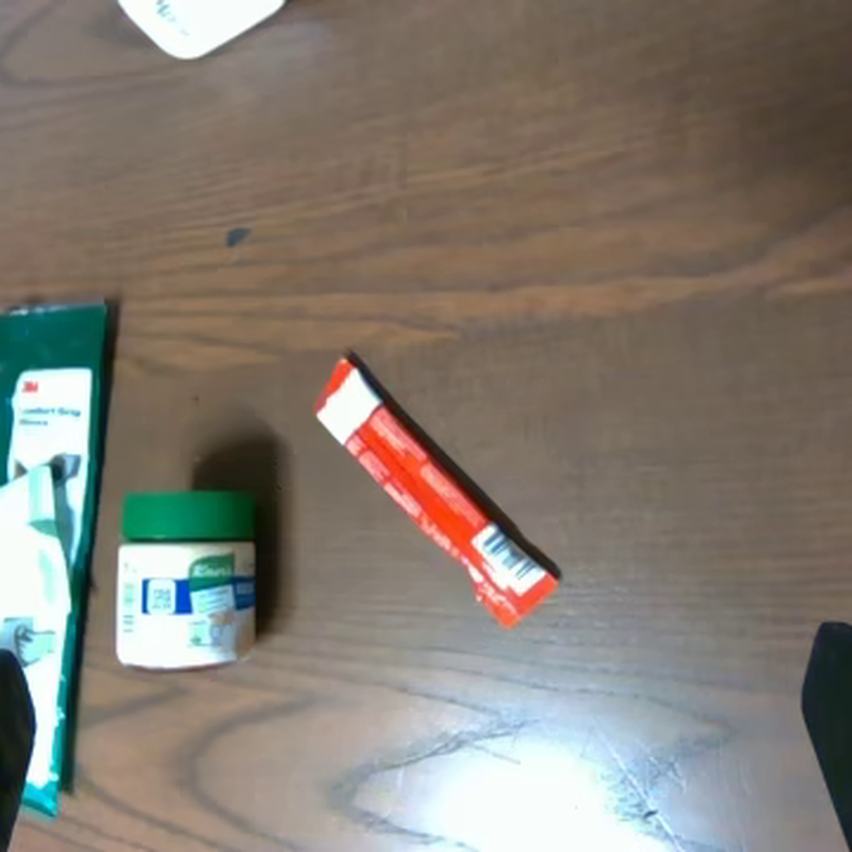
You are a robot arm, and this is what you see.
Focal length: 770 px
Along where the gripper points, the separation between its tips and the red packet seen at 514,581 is 21 centimetres.
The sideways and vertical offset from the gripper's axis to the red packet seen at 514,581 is 5 centimetres to the right and 14 centimetres down.
